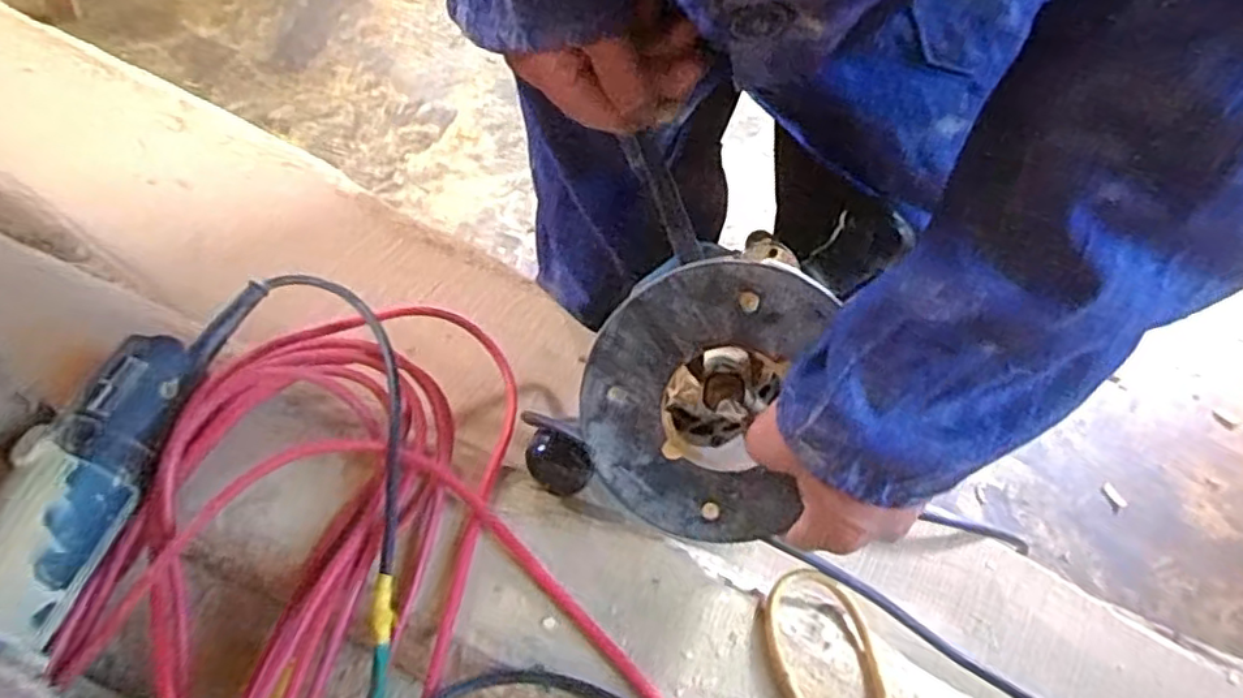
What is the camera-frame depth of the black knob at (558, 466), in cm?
50.2
